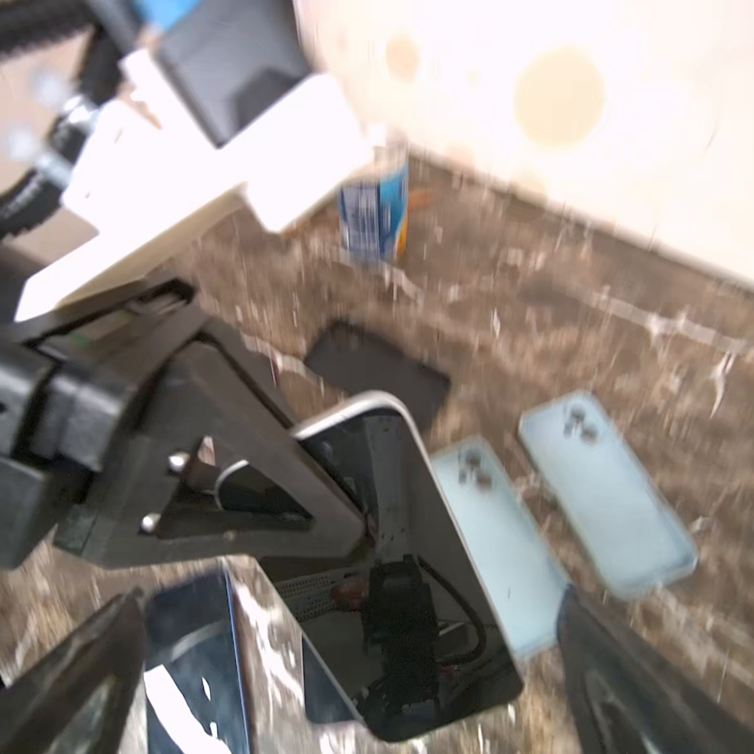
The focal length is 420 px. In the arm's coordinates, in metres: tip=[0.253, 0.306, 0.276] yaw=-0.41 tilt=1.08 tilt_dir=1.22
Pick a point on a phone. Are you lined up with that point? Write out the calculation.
Phone: at (394, 614)
Spot straight below the gripper: (370, 645)
Gap right in the picture: about 0.010 m
Gap up in the picture: about 0.009 m
Picture right, in the arm's axes = (cos(yaw), sin(yaw)) = (cos(-0.41), sin(-0.41)) = (0.917, -0.399)
Picture up, in the arm's axes = (-sin(yaw), cos(yaw)) = (0.399, 0.917)
Move = gap right * picture right + gap up * picture up = 0.010 * (0.917, -0.399) + 0.009 * (0.399, 0.917) = (0.013, 0.004) m
Goal = tip + move = (0.253, 0.306) + (0.013, 0.004) = (0.266, 0.310) m
Length of the move = sqrt(0.013^2 + 0.004^2) = 0.014 m
Lined up (within 0.02 m)? 0.014 < 0.02, so yes
